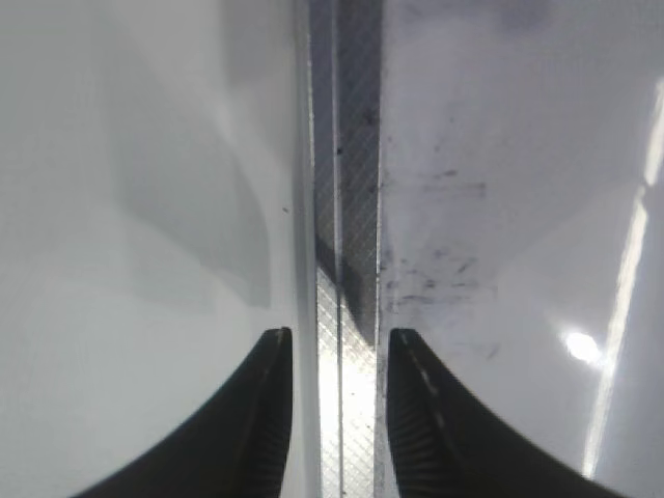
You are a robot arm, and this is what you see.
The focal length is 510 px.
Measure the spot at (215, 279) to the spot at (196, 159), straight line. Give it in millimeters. Close to 31mm.
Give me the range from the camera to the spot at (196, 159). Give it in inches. The spot at (196, 159) sits about 4.6in away.
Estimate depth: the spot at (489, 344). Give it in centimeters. Maybe 14.2cm.
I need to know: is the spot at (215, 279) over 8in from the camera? Nope
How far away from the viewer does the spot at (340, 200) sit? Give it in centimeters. Roughly 11.9cm from the viewpoint.
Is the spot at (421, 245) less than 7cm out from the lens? Nope
